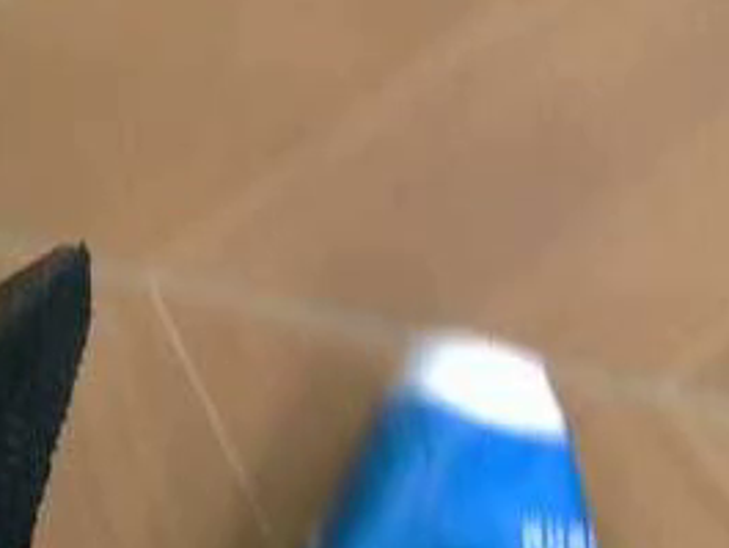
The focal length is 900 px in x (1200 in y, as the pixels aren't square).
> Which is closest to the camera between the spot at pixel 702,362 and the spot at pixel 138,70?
spot at pixel 702,362
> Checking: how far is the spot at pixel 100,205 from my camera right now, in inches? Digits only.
14.9
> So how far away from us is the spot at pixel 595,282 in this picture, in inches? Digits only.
14.5
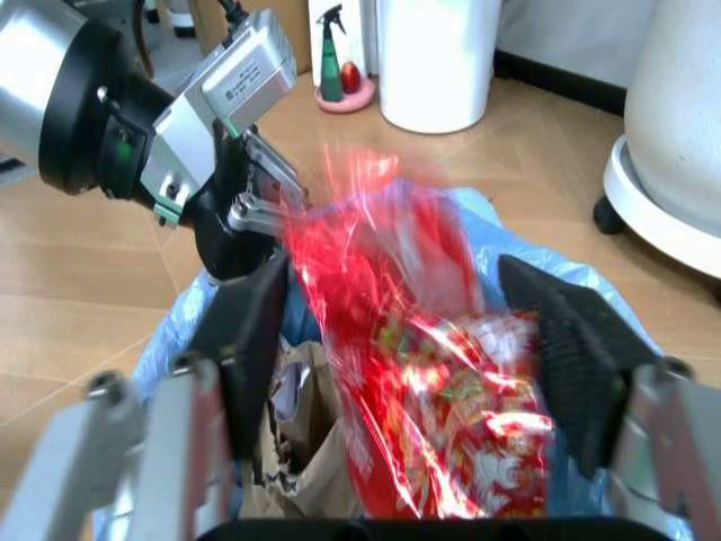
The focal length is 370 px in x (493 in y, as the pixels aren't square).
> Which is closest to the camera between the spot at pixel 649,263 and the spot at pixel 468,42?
spot at pixel 649,263
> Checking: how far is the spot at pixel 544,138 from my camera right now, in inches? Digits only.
40.9
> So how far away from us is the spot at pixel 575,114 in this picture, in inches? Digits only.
43.6
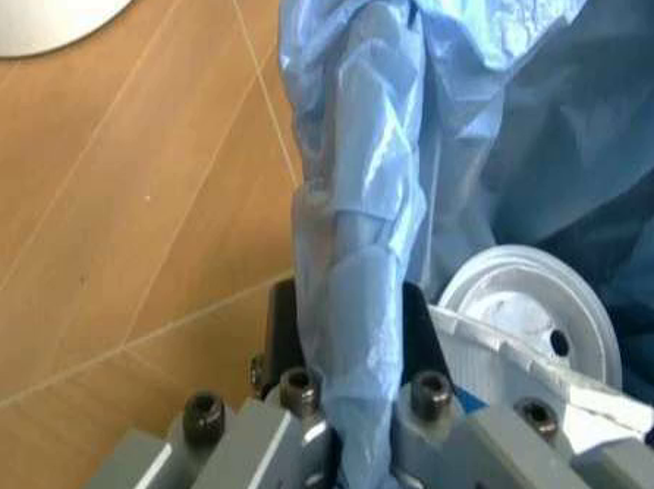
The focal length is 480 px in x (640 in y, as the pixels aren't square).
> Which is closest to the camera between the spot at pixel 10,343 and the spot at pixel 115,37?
spot at pixel 10,343
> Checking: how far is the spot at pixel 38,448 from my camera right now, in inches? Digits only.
15.6
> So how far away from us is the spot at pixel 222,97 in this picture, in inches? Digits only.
21.5
